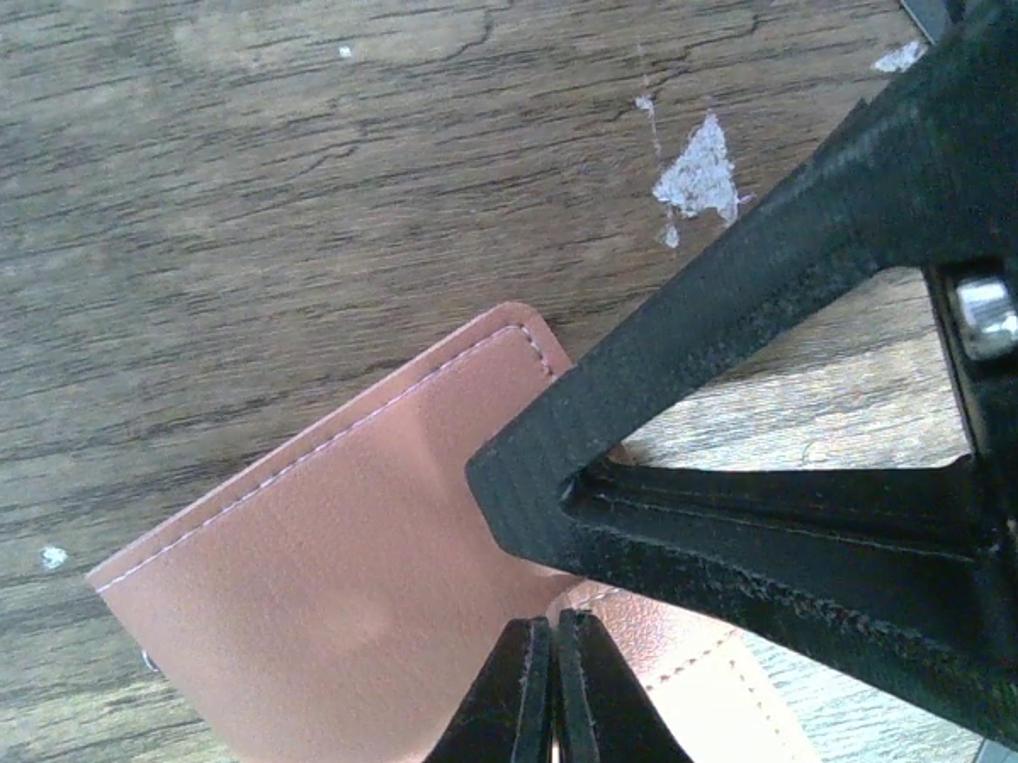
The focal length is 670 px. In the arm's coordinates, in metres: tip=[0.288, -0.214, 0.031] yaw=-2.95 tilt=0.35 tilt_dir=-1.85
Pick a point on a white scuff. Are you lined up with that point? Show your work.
White scuff: pixel (697, 186)
Going straight down, the gripper lands at: (532, 590)
Gap right in the image: about 0.029 m
Gap up in the image: about 0.071 m
Image right, in the arm's axes = (cos(yaw), sin(yaw)) = (cos(-2.95), sin(-2.95)) = (-0.982, -0.190)
Image up, in the arm's axes = (-sin(yaw), cos(yaw)) = (0.190, -0.982)
Move = gap right * image right + gap up * image up = 0.029 * (-0.982, -0.190) + 0.071 * (0.190, -0.982) = (-0.015, -0.075) m
Goal = tip + move = (0.288, -0.214) + (-0.015, -0.075) = (0.273, -0.289) m
Length of the move = sqrt((-0.015)^2 + (-0.075)^2) = 0.076 m
Lined up (within 0.02 m)? 0.076 >= 0.02, so no
